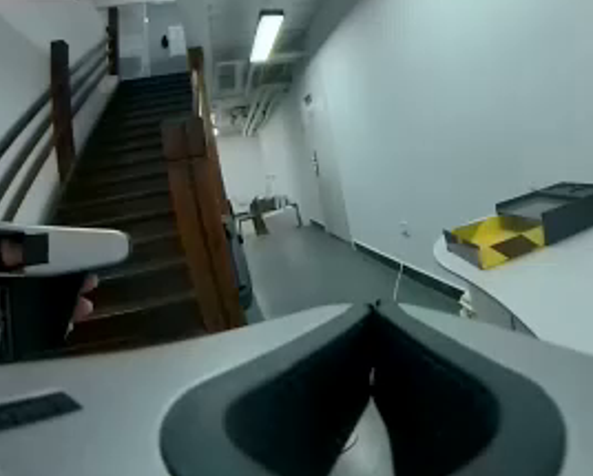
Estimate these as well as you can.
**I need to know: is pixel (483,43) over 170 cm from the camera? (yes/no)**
no

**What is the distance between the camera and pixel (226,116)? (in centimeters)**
roughly 465.6 cm

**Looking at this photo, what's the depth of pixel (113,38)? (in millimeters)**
roughly 4501 mm

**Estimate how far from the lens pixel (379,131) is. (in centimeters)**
roughly 238.5 cm

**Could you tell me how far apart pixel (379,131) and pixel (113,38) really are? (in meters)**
roughly 4.672 m

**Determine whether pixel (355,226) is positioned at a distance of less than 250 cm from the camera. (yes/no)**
no

